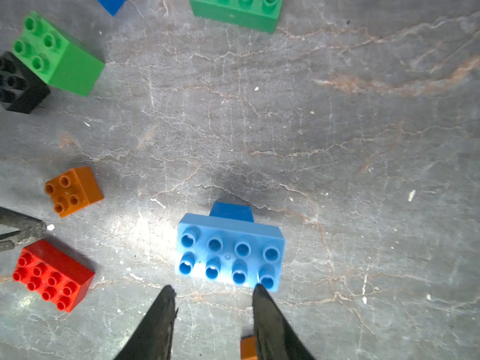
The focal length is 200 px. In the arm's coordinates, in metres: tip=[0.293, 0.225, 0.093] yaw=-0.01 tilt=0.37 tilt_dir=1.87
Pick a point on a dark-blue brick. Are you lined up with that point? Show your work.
Dark-blue brick: pixel (231, 211)
Going straight down, the gripper lands at: (219, 267)
Offset right in the image ≈ 0.005 m
Offset up in the image ≈ 0.020 m
Image right, in the arm's axes = (cos(yaw), sin(yaw)) = (cos(-0.01), sin(-0.01)) = (1.000, -0.010)
Image up, in the arm's axes = (-sin(yaw), cos(yaw)) = (0.010, 1.000)
Move = offset right · image right + offset up · image up = 0.005 · (1.000, -0.010) + 0.020 · (0.010, 1.000) = (0.005, 0.020) m
Goal = tip + move = (0.293, 0.225) + (0.005, 0.020) = (0.298, 0.245) m
Length of the move = √(0.005² + 0.020²) = 0.021 m
Lined up (within 0.02 m)? 0.021 ≥ 0.02, so no
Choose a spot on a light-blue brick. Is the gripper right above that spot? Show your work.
Light-blue brick: pixel (228, 252)
Going straight down, the gripper lands at: (219, 267)
Offset right in the image ≈ 0.005 m
Offset up in the image ≈ 0.008 m
Image right, in the arm's axes = (cos(yaw), sin(yaw)) = (cos(-0.01), sin(-0.01)) = (1.000, -0.010)
Image up, in the arm's axes = (-sin(yaw), cos(yaw)) = (0.010, 1.000)
Move = offset right · image right + offset up · image up = 0.005 · (1.000, -0.010) + 0.008 · (0.010, 1.000) = (0.005, 0.008) m
Goal = tip + move = (0.293, 0.225) + (0.005, 0.008) = (0.298, 0.233) m
Length of the move = √(0.005² + 0.008²) = 0.009 m
Lined up (within 0.02 m)? 0.009 < 0.02, so yes
